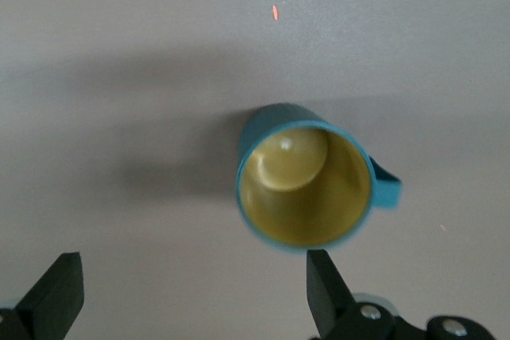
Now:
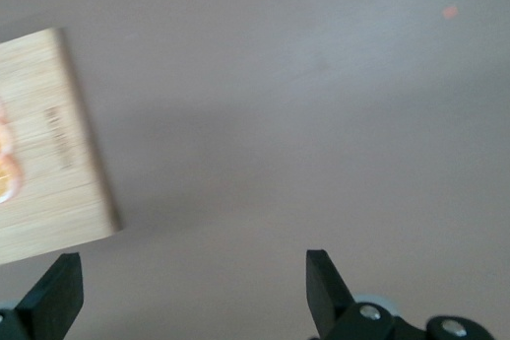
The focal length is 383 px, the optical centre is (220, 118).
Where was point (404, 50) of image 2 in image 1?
[205, 54]
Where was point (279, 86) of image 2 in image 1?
[35, 70]
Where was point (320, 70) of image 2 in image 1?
[91, 59]
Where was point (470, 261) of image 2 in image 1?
[245, 327]
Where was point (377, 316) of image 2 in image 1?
on the gripper
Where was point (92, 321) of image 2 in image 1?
out of view
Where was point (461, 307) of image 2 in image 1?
out of view
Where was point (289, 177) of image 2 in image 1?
[38, 190]
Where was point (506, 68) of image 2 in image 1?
[332, 104]
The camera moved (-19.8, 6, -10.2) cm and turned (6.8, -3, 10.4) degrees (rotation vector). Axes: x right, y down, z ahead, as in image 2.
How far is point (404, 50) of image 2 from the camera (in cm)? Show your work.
Same point in image 1: (205, 54)
Lens distortion: small
Corrected for the turn = (205, 54) rotated by (-6.8, 3, -10.4) degrees = (218, 102)
Parallax in x = 218 - 404 = -186 px
Pixels from centre = 218 - 220 = -2 px
Depth = (focal length * move right - pixels from centre * move ahead) / parallax = (383 * (-19.8) - (-2) * (-10.2)) / (-186) = (-7583.4 - 20.4) / (-186) = -7603.8 / (-186) = 40.9 cm
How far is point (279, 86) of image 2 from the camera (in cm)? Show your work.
Same point in image 1: (35, 70)
Lens distortion: small
Corrected for the turn = (35, 70) rotated by (-6.8, 3, -10.4) degrees = (58, 147)
Parallax in x = 58 - 279 = -221 px
Pixels from centre = 58 - 220 = -162 px
Depth = (focal length * move right - pixels from centre * move ahead) / parallax = (383 * (-19.8) - (-162) * (-10.2)) / (-221) = (-7583.4 - 1652.4) / (-221) = -9235.8 / (-221) = 41.8 cm
